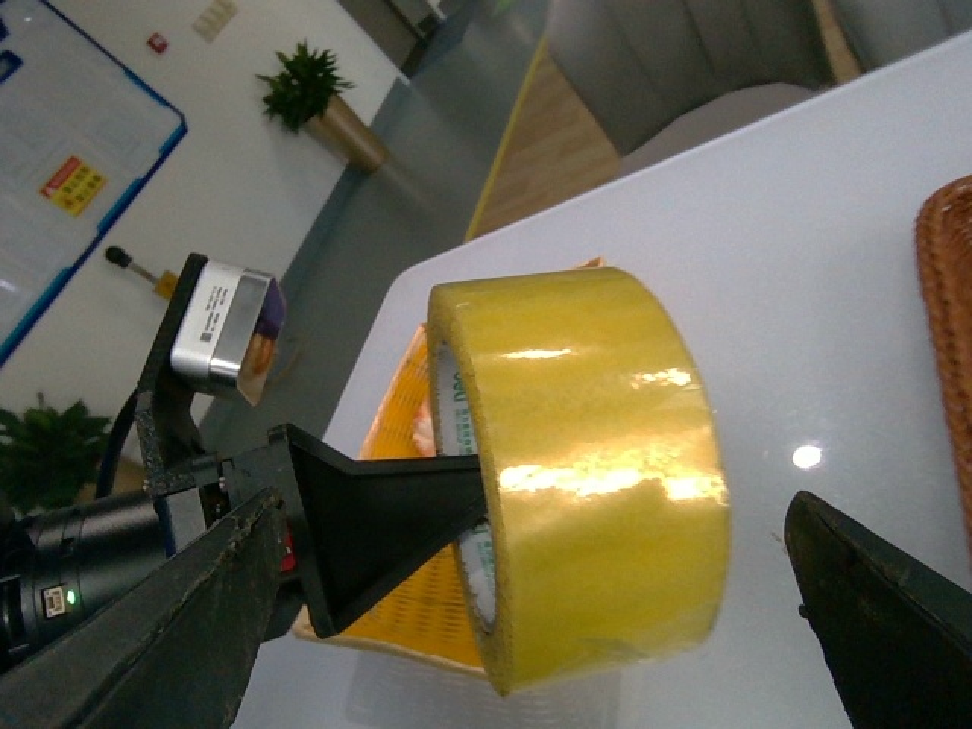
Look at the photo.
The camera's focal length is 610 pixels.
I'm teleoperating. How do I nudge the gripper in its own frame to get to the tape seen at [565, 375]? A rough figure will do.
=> right by 1 centimeter, up by 1 centimeter, forward by 2 centimeters
